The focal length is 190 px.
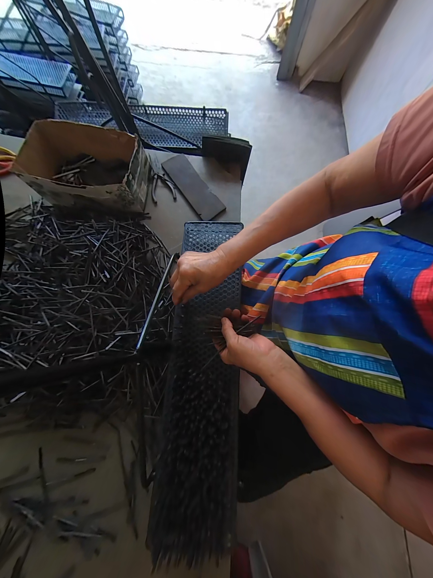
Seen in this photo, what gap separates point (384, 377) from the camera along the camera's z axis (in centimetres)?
18.5

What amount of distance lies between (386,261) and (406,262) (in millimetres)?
14

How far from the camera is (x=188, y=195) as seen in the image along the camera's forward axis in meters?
0.568

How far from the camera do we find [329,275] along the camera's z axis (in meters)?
0.249

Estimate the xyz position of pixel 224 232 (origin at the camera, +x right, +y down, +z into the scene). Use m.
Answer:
(0.021, -0.138, 0.453)

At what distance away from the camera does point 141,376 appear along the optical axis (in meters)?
0.408

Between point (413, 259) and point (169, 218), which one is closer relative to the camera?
point (413, 259)

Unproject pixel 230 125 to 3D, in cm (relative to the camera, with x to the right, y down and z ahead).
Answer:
(10.7, -129.1, 146.5)

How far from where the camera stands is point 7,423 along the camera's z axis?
0.399 metres

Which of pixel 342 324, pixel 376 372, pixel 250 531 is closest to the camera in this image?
pixel 376 372

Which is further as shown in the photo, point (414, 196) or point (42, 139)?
point (42, 139)

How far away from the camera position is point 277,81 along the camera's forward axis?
1.582 m

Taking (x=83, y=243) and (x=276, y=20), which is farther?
(x=276, y=20)

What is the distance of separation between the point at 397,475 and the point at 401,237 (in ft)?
0.905

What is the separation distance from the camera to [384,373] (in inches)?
7.29

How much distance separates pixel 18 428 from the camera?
39.9 centimetres

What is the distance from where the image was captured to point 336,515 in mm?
815

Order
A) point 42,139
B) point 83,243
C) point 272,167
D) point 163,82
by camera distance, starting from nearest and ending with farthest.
point 83,243 < point 42,139 < point 272,167 < point 163,82

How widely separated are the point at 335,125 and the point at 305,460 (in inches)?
80.41

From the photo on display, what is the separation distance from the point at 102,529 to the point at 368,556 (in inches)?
43.18

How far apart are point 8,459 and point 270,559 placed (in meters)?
1.078

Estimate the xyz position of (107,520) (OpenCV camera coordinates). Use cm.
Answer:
(-21.4, 45.3, 36.4)

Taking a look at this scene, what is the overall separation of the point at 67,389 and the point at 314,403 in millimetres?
445
